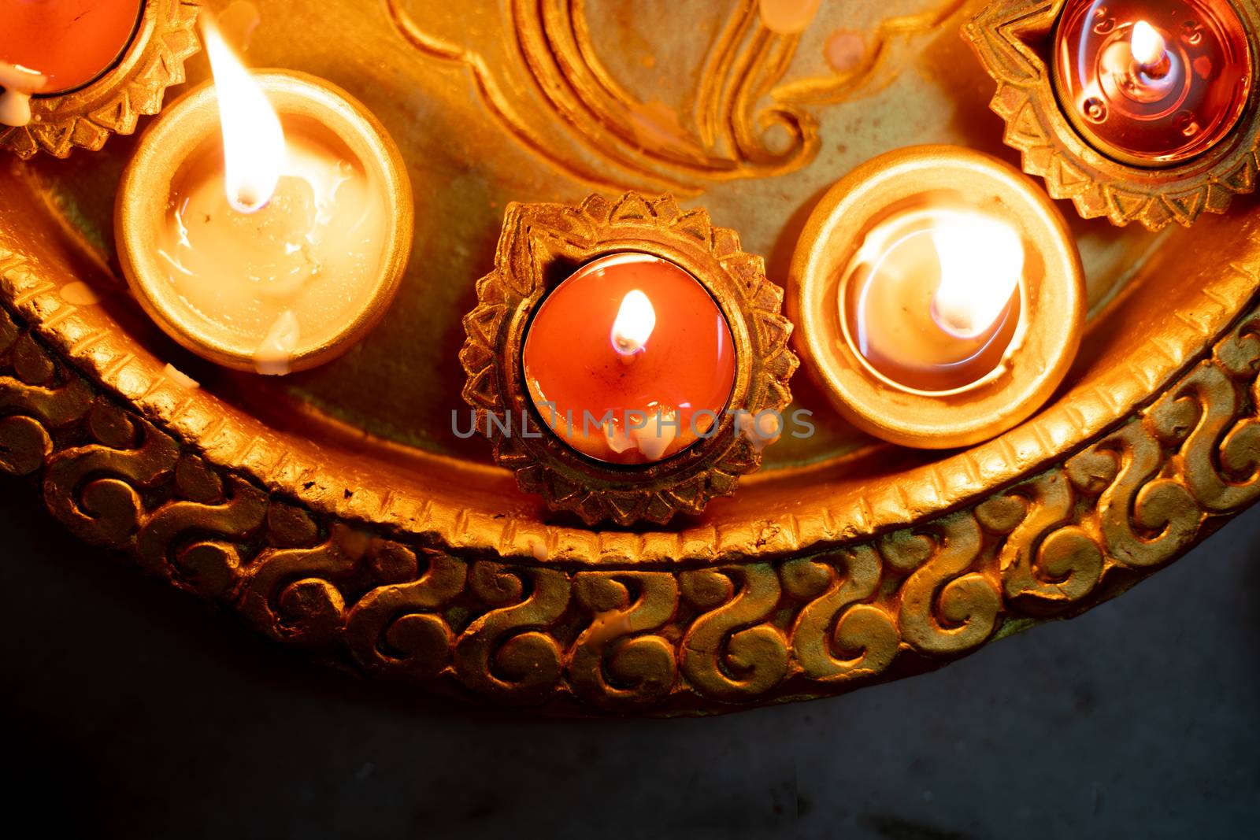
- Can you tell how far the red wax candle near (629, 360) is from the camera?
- 22.2cm
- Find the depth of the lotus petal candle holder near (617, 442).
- 22.3cm
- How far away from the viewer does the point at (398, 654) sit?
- 22.6cm
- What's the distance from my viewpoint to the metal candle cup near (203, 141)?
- 23.1cm
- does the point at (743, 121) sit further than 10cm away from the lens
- yes
